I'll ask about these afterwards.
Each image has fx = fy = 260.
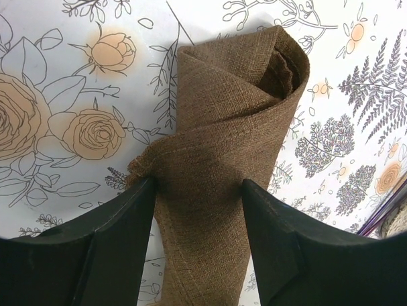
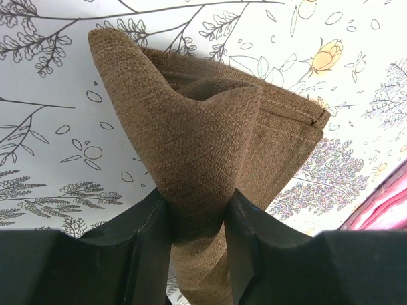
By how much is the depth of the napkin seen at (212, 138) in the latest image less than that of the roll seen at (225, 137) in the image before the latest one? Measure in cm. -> 2.7
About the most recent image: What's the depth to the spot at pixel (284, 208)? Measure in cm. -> 23.0
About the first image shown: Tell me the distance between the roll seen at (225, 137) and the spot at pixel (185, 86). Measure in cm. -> 3.2
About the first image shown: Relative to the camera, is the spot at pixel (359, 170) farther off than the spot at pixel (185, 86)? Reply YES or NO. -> YES.
